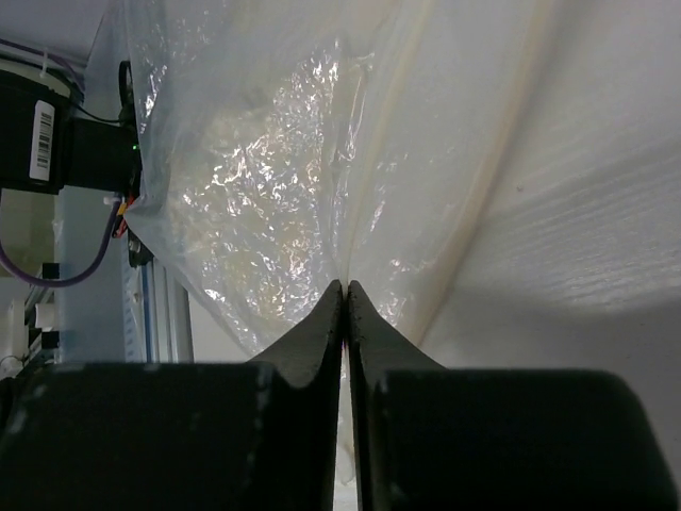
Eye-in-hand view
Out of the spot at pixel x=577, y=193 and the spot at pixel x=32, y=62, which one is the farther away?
the spot at pixel x=32, y=62
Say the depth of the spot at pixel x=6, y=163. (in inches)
about 12.7 inches
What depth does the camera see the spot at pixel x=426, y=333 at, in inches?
about 6.4 inches
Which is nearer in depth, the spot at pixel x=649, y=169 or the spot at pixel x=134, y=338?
the spot at pixel x=649, y=169
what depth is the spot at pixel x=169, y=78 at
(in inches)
about 15.6 inches
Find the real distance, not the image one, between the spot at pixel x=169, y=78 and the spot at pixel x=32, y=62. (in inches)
about 18.0 inches
